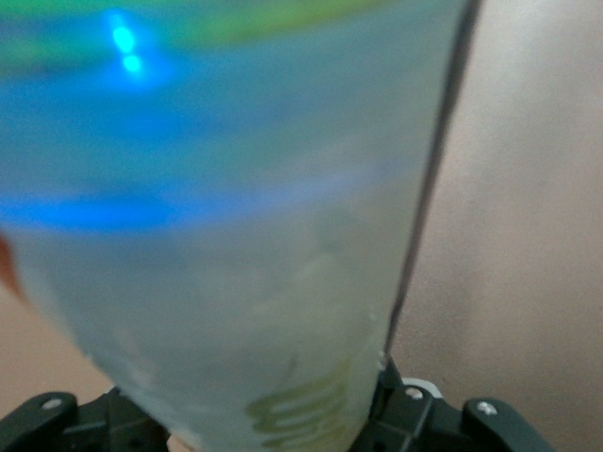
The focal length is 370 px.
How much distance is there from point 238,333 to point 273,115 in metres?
0.111

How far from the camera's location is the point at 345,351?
100 millimetres

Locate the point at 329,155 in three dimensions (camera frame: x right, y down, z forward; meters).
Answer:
(0.014, -0.042, 0.205)

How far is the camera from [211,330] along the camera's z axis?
0.486 feet

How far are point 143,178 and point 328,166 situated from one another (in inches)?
3.89

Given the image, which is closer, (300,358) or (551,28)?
(300,358)

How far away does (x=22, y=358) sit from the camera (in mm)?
227

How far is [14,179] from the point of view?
14.7 cm

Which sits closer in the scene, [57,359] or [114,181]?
[114,181]

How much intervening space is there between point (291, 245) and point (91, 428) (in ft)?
0.269

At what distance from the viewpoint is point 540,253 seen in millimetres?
251

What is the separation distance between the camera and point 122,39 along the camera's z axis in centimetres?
14.7

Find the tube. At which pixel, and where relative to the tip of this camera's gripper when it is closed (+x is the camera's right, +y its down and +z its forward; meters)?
[236,236], offset (-0.013, -0.060, -0.036)

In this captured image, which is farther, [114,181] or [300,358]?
[114,181]

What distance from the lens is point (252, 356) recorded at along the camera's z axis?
0.102m

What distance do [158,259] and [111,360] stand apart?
0.294 ft

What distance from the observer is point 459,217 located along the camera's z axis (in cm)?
28.2

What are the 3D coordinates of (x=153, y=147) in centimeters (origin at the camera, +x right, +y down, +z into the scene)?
(-6.3, -3.4, 15.1)
